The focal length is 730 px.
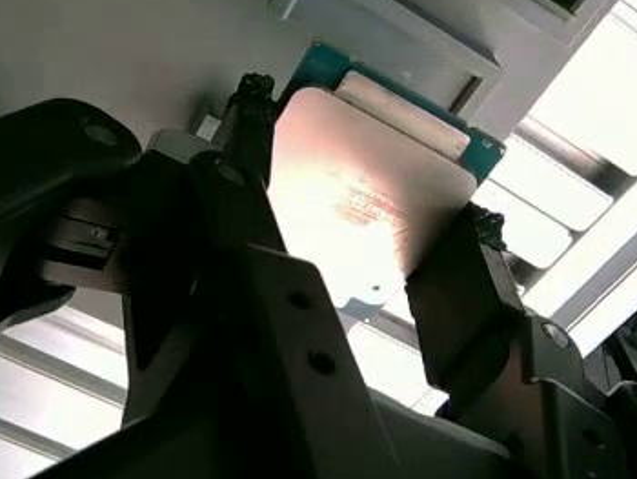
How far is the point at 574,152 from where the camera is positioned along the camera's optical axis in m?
0.211

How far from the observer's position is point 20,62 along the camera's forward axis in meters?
0.187

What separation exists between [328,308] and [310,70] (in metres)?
0.060

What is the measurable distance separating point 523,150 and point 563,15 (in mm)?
60

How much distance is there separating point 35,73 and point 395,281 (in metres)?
0.110

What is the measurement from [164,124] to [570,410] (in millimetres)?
137

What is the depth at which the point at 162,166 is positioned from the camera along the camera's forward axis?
0.111 m

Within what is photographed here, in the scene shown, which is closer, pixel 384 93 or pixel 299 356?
pixel 299 356

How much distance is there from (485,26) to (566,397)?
0.112 m

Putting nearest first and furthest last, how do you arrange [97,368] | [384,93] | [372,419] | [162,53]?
[372,419] < [384,93] < [162,53] < [97,368]

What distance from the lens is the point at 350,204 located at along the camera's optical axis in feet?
0.472

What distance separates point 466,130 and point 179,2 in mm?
83

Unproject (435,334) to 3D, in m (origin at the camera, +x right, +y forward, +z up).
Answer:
(0.023, 0.142, -0.019)

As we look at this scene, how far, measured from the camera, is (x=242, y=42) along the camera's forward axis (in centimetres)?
18.4

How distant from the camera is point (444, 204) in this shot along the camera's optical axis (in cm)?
14.7

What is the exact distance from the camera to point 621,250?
229 mm

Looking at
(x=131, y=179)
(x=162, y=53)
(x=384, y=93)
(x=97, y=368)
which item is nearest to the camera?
(x=131, y=179)

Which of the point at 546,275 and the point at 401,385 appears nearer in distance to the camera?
the point at 546,275

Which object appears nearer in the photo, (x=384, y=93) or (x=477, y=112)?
(x=384, y=93)

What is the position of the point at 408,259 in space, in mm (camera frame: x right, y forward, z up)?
(19, 152, -4)

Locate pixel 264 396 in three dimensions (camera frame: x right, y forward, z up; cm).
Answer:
(-0.5, 7.4, -1.6)

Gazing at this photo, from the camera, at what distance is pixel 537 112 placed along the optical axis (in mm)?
203

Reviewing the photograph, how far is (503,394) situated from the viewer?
11.0 centimetres
